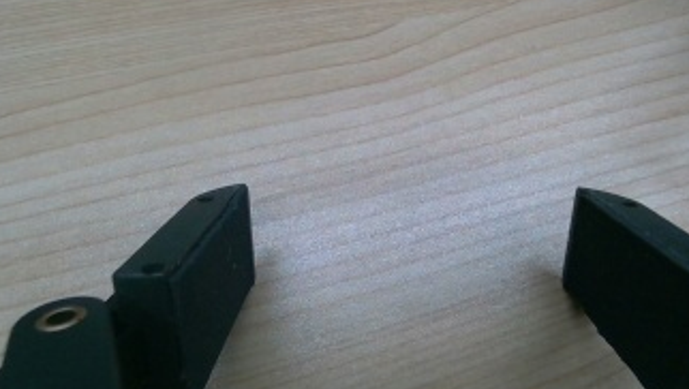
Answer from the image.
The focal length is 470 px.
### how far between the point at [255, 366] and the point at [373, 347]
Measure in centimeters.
It comes to 2.5 centimeters.

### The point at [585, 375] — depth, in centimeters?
Depth: 9.6 centimeters.

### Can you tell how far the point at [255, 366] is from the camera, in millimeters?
Roughly 100 millimeters from the viewpoint.

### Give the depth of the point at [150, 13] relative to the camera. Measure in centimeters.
Depth: 15.1 centimeters.

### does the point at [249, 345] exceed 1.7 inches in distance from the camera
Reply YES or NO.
YES

